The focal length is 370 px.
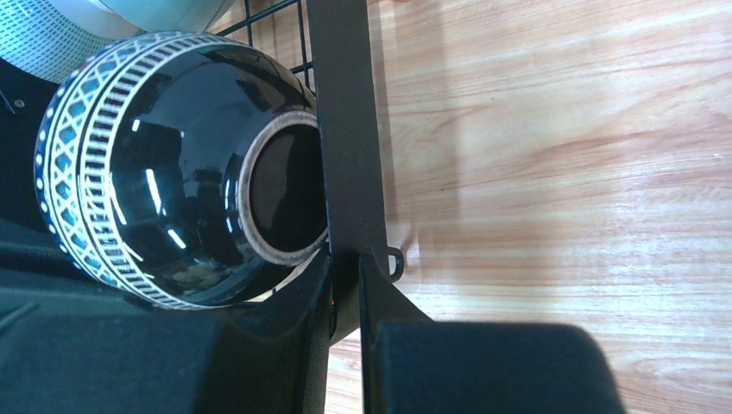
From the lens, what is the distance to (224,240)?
0.108 m

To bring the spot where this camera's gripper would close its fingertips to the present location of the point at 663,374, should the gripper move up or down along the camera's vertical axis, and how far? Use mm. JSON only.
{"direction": "down", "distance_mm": 47}

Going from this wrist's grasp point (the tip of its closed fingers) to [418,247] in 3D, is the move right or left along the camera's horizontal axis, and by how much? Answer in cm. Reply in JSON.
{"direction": "right", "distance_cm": 3.4}

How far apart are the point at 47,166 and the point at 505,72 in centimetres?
17.3

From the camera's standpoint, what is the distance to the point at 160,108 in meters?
0.103

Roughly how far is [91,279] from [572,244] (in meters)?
0.180

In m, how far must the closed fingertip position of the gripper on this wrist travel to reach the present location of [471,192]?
0.068

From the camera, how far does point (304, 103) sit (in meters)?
0.128

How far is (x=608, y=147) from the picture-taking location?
148 millimetres

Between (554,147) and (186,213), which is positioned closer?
(186,213)

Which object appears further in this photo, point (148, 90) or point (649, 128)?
point (649, 128)

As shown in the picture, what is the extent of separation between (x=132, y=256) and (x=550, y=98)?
166mm

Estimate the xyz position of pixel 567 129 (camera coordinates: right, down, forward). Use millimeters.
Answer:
(86, -32, 155)

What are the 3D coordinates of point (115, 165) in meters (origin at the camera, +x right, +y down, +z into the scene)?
(-0.068, -0.011, 0.101)

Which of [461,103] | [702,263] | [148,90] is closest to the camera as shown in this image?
[148,90]

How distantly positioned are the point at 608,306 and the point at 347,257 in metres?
0.111

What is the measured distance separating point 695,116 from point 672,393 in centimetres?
10.5

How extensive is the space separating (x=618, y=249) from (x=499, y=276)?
0.159ft

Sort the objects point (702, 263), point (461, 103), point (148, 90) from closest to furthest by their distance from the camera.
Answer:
point (148, 90) < point (702, 263) < point (461, 103)

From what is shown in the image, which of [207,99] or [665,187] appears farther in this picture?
[665,187]

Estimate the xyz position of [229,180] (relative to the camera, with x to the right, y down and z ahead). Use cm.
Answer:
(-3.8, -0.7, 10.6)

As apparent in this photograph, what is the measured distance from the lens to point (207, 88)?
108mm

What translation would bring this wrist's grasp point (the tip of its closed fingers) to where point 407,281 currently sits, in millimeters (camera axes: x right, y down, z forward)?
(29, 20, 44)

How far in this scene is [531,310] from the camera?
165mm

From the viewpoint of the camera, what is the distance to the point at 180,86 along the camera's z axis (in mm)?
106

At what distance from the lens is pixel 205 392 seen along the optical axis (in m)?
0.030

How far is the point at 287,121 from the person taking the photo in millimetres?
118
